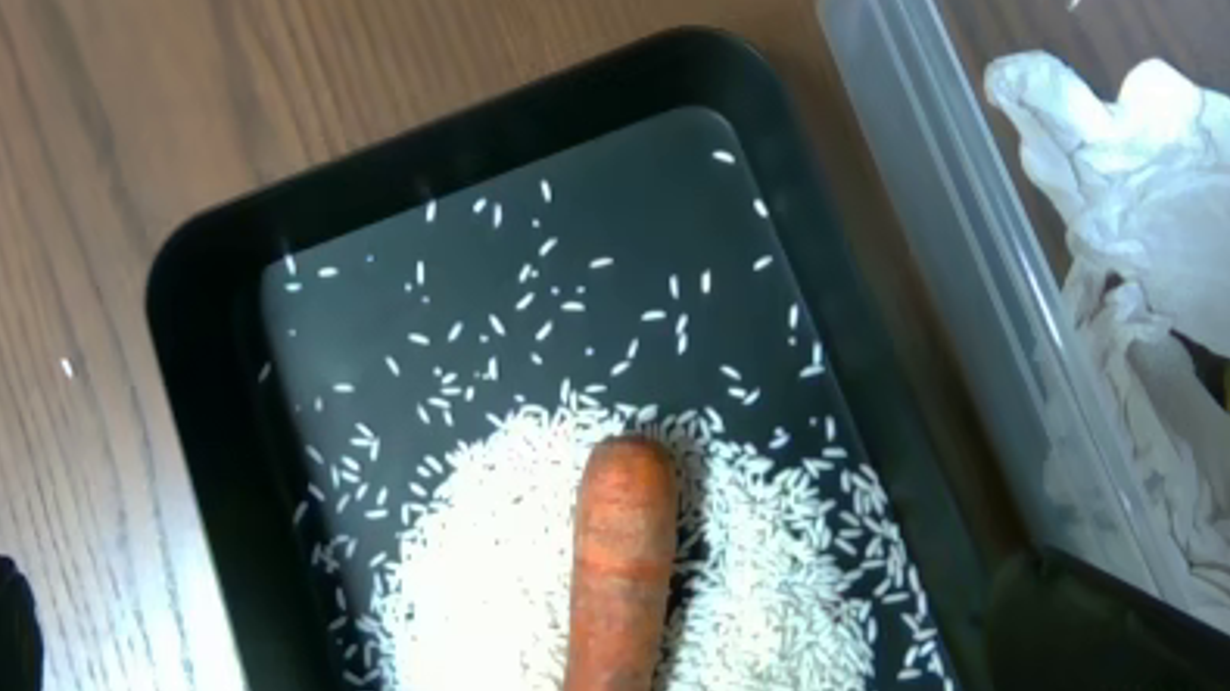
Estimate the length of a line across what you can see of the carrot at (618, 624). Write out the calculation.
Physical size ≈ 2.4 cm
Edges: (571, 620), (661, 628)
Size in pixels = √((661 − 571)² + (628 − 620)²) = 90 px
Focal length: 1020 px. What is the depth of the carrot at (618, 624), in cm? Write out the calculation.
Distance from the camera = focal length × physical size ÷ size in pixels = 1020 × 2.4 ÷ 90 = 27.2 cm
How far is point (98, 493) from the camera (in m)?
0.325
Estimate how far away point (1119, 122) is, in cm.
27.3
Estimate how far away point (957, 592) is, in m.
0.272
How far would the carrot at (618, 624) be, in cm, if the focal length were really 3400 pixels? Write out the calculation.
Distance from the camera = focal length × physical size ÷ size in pixels = 3400 × 2.4 ÷ 90 = 90.7 cm
